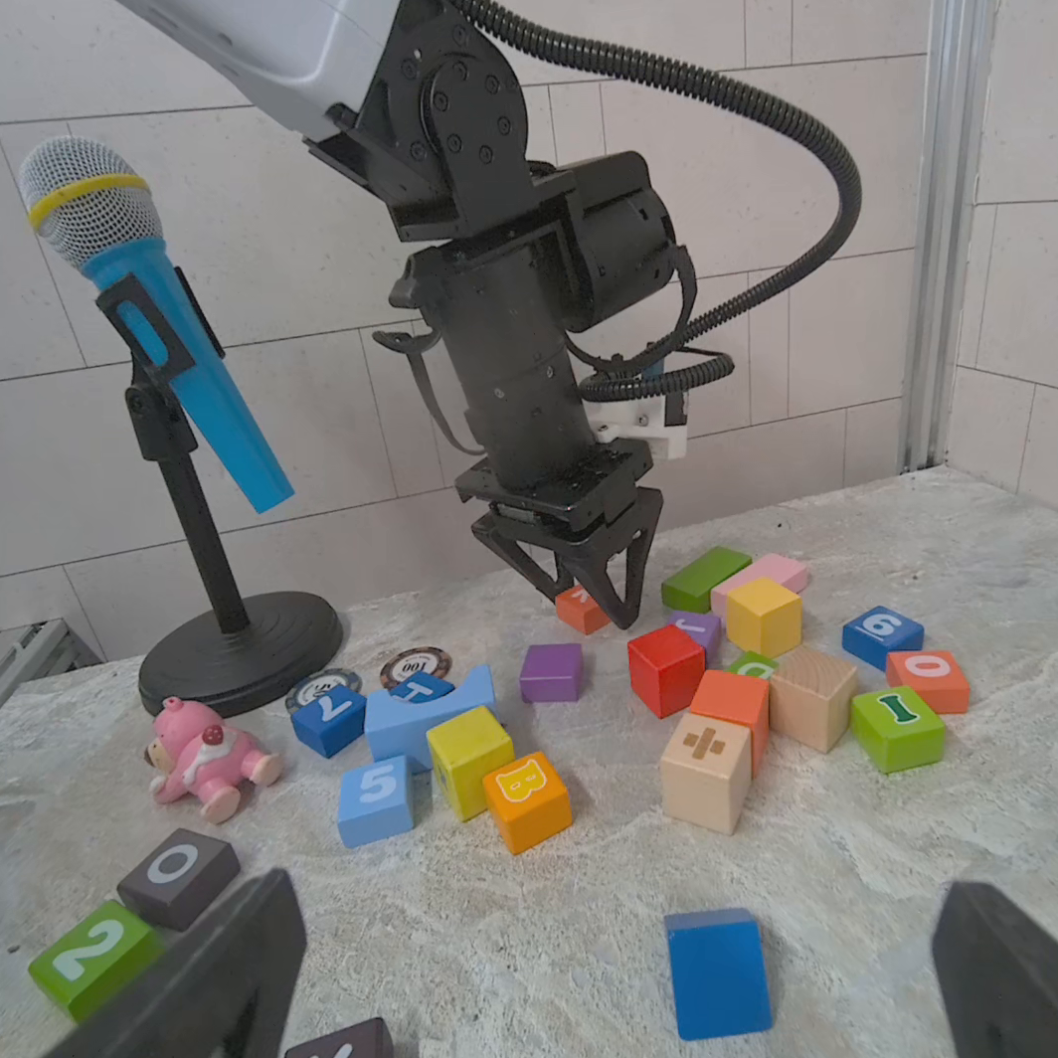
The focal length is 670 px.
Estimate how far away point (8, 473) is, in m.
0.477
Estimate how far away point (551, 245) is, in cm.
27.5
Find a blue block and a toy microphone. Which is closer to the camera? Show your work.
Blue block: pixel (719, 979), depth ≈ 21.9 cm
Toy microphone: pixel (89, 201), depth ≈ 31.4 cm
Depths: 21.9 < 31.4
Answer: blue block
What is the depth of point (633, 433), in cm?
32.0
